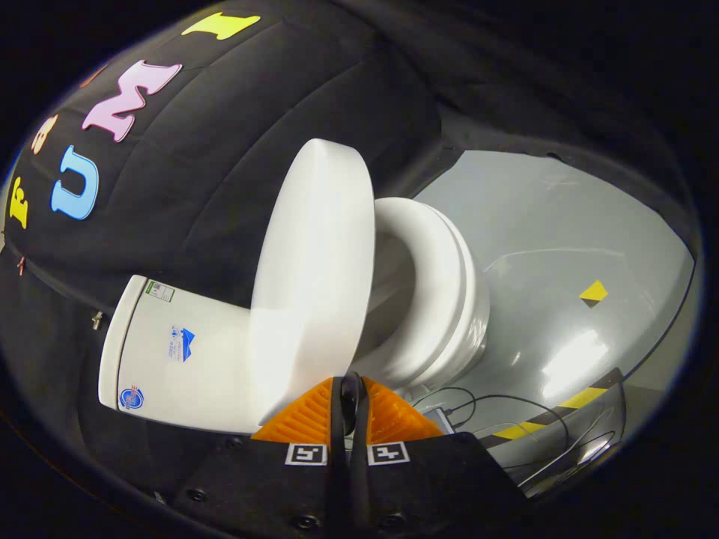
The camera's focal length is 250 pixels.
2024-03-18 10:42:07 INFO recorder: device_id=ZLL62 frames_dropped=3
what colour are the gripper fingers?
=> orange
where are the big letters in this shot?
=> The big letters are on the black fabric behind the toilet.
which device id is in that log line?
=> ZLL62
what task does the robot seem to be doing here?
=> opening or closing the toilet lid
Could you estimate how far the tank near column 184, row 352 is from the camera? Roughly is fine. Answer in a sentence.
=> The tank near column 184, row 352 is at a depth of 34 centimeters.
